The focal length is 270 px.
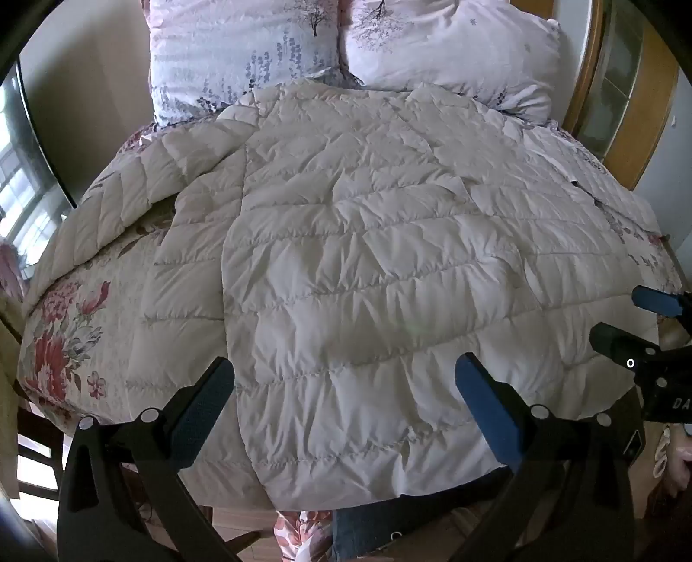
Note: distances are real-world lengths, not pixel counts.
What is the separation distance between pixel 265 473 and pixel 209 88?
54.9 cm

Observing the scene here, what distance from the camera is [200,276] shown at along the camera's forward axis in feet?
0.520

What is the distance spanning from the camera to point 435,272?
5.97 inches

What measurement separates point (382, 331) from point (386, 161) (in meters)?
0.169

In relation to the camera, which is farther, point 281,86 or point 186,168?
point 281,86

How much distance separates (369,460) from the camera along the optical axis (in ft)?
0.348

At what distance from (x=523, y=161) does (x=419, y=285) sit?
0.281m

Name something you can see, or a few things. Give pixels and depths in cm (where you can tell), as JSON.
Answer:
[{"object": "bed", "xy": [65, 329]}, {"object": "coat", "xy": [368, 260], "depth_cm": 15.9}]

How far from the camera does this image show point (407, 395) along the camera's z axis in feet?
0.389

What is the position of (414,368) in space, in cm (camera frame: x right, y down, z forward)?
(3.5, 4.4, 12.5)

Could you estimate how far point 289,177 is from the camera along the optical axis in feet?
0.716

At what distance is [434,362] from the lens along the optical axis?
0.413ft

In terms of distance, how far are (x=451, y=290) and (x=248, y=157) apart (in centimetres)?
23.8

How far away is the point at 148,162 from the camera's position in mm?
247

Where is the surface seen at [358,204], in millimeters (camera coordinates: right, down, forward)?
(10, -56, 190)

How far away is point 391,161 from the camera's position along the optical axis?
0.761 feet

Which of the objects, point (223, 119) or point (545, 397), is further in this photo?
point (223, 119)

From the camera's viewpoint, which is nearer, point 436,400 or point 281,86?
point 436,400
